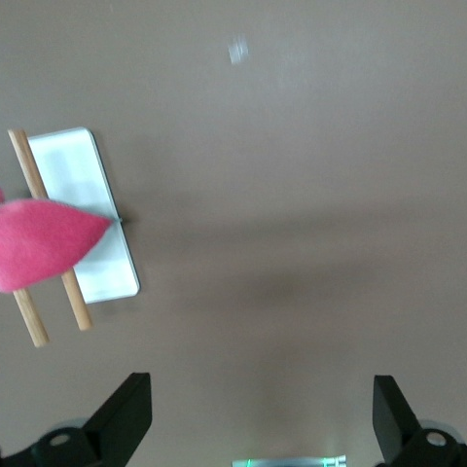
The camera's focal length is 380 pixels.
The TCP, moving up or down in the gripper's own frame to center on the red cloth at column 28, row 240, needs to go 37 millimeters up.
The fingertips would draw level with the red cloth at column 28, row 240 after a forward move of 248 millimeters.
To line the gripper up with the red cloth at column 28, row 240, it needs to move 273 millimeters to the left.
